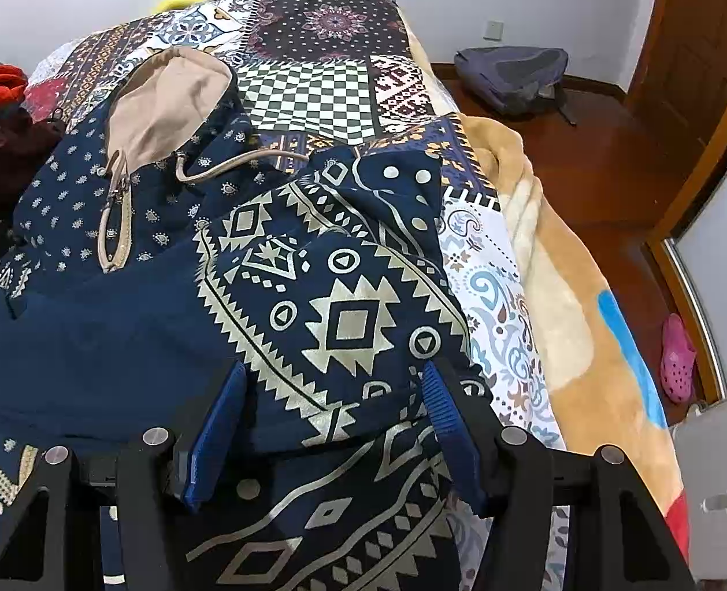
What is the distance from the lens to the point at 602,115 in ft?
4.11

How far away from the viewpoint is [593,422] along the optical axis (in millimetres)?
133

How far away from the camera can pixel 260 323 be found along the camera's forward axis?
0.12 metres

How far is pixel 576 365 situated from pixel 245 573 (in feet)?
0.55

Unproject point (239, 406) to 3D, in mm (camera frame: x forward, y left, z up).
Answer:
(100, 37, -34)

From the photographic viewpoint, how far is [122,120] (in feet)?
0.91

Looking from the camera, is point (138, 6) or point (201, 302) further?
point (138, 6)

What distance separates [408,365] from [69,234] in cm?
28.5

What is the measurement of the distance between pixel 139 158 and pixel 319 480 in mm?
262

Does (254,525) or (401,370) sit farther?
(401,370)

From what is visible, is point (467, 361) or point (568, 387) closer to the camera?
point (467, 361)

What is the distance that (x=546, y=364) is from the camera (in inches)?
6.10

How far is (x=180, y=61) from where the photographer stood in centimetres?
32.6

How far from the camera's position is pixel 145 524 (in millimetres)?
46

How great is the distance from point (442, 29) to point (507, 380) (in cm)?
149.0

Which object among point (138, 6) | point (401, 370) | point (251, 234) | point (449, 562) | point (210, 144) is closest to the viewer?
point (449, 562)

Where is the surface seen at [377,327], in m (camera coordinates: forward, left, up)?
(0.120, -0.005, -0.011)

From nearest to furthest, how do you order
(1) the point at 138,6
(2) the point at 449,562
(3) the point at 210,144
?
(2) the point at 449,562, (3) the point at 210,144, (1) the point at 138,6

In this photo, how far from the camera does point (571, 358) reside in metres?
0.16

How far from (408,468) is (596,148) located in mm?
1507

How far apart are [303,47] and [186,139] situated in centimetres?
29.7

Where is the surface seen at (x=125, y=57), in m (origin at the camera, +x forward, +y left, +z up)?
(0.409, 0.401, 0.410)

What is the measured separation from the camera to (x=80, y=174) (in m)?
0.24
